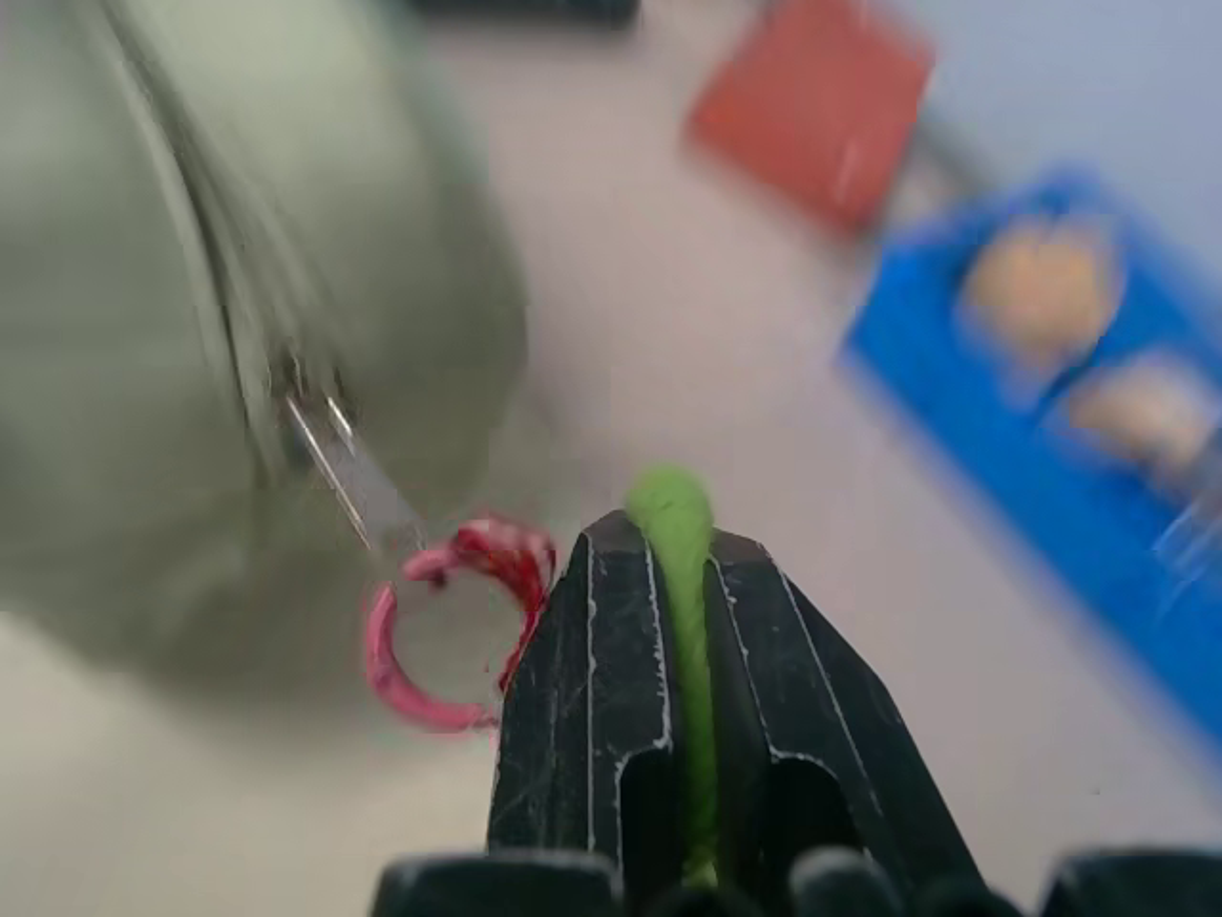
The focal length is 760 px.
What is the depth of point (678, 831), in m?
0.062
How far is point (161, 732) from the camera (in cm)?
18.7
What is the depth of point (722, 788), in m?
0.068
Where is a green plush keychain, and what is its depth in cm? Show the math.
Pixel: (669, 533)
Endpoints: (662, 467), (718, 816)
Size in the image = √((718 - 662)² + (816 - 467)²) = 353 px
True size ≈ 3.5 cm
Depth = focal length · true size / size in the image = 760 · 3.5 / 353 = 7.5 cm
